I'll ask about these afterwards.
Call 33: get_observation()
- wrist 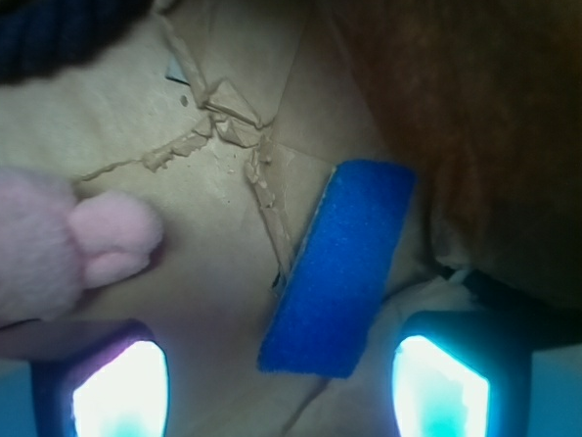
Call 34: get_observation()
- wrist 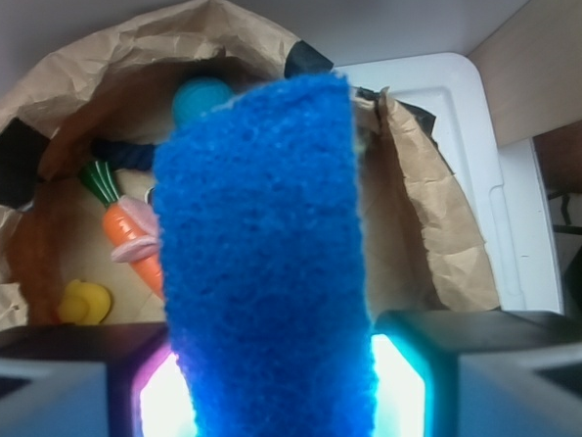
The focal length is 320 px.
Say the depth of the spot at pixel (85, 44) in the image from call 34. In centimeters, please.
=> 14.3 centimetres
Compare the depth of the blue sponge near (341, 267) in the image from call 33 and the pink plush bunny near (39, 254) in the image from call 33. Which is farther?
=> the blue sponge
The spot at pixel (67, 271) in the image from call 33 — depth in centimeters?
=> 7.4 centimetres
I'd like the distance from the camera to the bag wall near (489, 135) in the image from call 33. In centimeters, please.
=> 9.9 centimetres
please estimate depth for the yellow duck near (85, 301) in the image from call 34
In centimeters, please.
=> 19.0 centimetres
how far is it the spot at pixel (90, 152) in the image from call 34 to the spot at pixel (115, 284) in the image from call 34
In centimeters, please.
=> 8.9 centimetres
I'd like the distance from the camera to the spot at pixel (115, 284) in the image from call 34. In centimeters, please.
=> 20.5 centimetres
